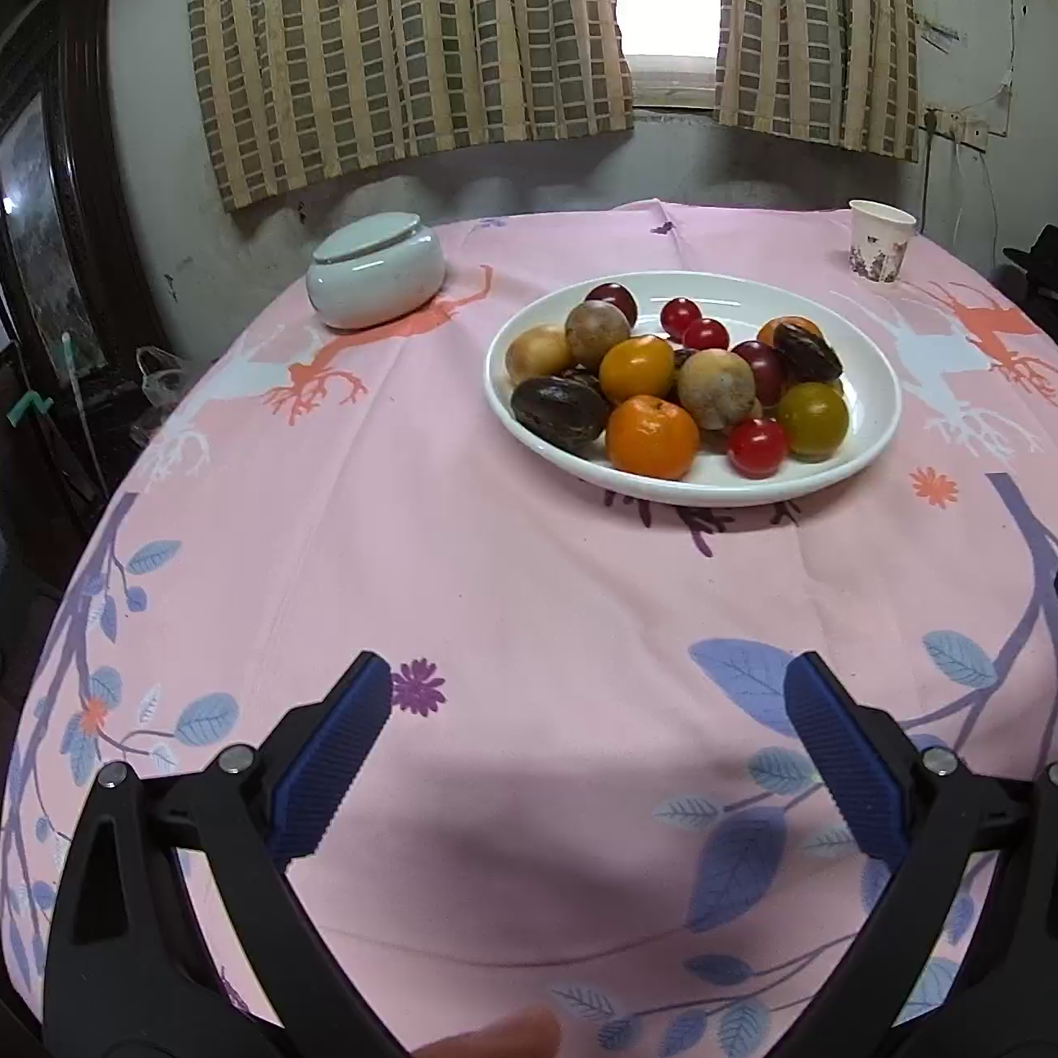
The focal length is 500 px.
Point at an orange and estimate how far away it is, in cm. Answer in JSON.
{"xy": [652, 438], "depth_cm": 22.7}
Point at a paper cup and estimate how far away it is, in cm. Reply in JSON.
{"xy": [879, 228], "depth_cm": 36.7}
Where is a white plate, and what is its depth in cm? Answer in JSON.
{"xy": [743, 305], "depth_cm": 35.6}
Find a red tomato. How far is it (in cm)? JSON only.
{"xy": [757, 442], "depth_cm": 23.3}
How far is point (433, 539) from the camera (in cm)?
24.1
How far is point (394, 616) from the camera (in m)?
0.213
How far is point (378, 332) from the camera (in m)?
0.403
